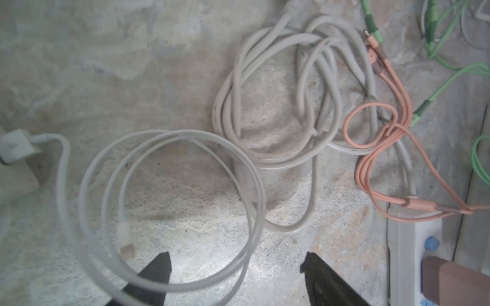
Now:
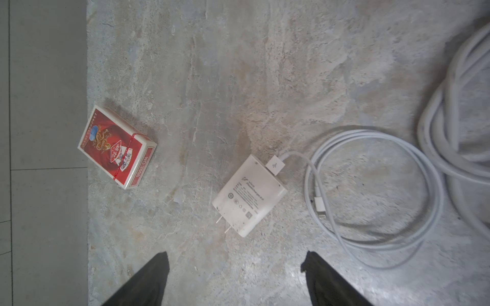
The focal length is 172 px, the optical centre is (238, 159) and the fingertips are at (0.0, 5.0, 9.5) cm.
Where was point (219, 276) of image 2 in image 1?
out of view
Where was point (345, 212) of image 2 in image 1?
[135, 197]
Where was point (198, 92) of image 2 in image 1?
out of view
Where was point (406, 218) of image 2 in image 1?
[199, 202]
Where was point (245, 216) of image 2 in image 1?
out of view
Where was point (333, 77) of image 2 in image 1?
[133, 21]
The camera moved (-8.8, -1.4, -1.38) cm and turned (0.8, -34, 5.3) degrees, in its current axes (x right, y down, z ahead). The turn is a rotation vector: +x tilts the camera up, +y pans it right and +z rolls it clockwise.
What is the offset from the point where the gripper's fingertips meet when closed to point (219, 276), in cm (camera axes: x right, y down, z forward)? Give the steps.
Same point in image 1: out of view, so can't triangulate
Estimated depth ~ 18.9 cm
Right of the camera ~ -2.0 cm
Down from the camera ~ 11.9 cm
Offset = (right, down, depth) - fingertips = (-2.0, 11.9, 18.9) - (0.0, 5.0, 9.5) = (-2.0, 6.9, 9.4) cm
Would the fingertips close on that exact spot? no
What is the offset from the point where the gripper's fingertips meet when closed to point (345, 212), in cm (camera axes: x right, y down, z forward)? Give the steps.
Same point in image 1: (135, 197)
Lens distortion: small
Without the rotation = (135, 197) rotated by (-0.8, 34, -5.3) degrees = (250, 198)
Shift in x = 250 - 345 = -95 px
Pixels from centre = 250 - 238 = 12 px
Depth = (focal length * move right - pixels from centre * move ahead) / shift = (172 * (-8.8) - 12 * (-1.38)) / (-95) = (-1513.6 - (-16.56)) / (-95) = -1497.04 / (-95) = 15.8 cm
Right of the camera ~ 10.0 cm
Down from the camera ~ 4.5 cm
Offset = (right, down, depth) - fingertips = (10.0, 4.5, 15.8) - (0.0, 5.0, 9.5) = (10.0, -0.5, 6.3) cm
Would the fingertips close on that exact spot? no
